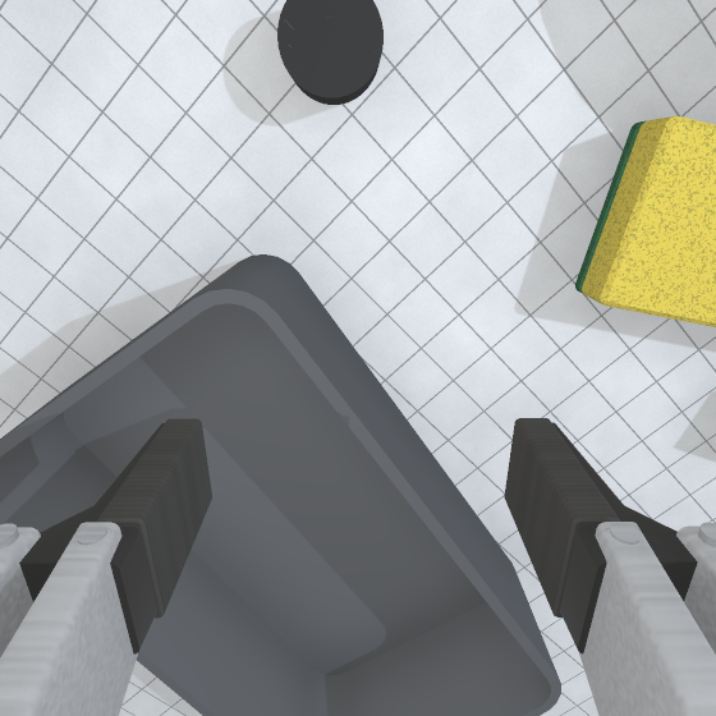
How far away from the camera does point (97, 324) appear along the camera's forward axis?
8.82 inches

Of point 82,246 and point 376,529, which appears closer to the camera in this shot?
point 82,246

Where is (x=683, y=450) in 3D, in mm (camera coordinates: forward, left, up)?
(250, -165, -47)

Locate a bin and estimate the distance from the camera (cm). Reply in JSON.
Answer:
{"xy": [293, 519], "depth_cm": 26.0}

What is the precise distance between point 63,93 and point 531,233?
0.639 ft

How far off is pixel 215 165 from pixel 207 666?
226mm

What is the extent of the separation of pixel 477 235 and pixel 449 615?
214 millimetres

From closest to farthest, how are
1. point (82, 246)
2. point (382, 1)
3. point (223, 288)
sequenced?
point (223, 288), point (382, 1), point (82, 246)

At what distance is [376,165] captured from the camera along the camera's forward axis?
201 millimetres

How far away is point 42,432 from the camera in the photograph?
0.22 m

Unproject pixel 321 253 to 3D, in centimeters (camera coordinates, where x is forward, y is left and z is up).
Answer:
(21.4, 1.6, 4.5)

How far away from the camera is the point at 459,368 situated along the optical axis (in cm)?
23.3

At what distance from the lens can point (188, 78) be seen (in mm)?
189

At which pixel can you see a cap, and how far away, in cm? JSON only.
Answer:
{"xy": [331, 46], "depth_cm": 16.8}

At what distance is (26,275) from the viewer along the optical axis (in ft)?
0.71

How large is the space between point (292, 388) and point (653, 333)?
169mm

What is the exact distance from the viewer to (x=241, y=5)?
0.18 metres

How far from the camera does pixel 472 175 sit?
0.20 m

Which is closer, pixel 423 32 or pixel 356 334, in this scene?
pixel 423 32
